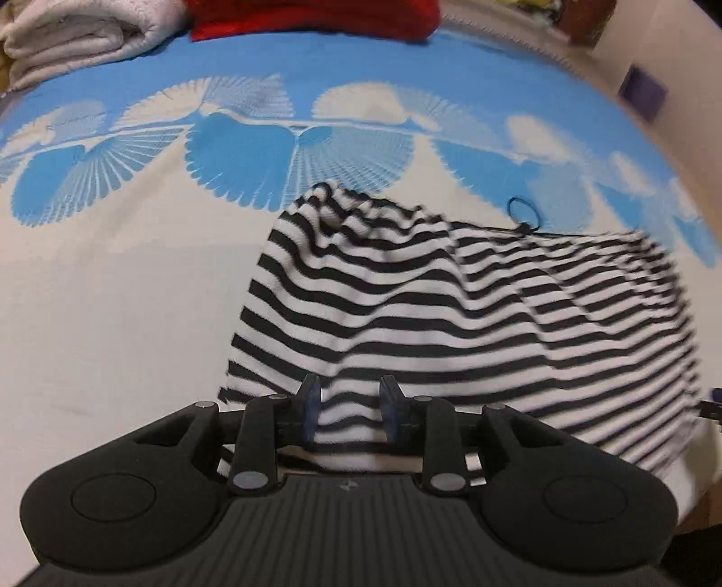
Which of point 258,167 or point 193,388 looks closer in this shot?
point 193,388

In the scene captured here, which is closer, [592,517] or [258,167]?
[592,517]

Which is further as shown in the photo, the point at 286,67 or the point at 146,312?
the point at 286,67

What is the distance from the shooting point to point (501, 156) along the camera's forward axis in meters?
0.41

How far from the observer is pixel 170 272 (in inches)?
9.59

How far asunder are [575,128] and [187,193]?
0.76 meters

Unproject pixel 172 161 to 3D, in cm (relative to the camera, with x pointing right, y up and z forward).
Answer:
(-19.9, 15.5, 30.5)

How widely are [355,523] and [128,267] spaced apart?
0.28m

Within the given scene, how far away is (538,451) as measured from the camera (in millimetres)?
64

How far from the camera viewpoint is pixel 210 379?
210 millimetres

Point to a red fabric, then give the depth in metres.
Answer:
[315,17], 0.539 metres

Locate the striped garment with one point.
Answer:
(451, 316)

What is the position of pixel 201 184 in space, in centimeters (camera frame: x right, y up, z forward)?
(-15.1, 11.7, 29.4)

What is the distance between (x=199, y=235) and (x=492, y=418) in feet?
0.87

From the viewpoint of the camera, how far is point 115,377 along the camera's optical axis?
19.6 centimetres

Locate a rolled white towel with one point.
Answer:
[85,35]

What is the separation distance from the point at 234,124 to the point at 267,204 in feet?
0.51

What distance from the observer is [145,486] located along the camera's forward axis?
50 mm

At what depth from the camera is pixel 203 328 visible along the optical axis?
22.7cm

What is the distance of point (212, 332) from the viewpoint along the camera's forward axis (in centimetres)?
22.7

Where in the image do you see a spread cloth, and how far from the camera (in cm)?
(113, 316), 21.7 cm
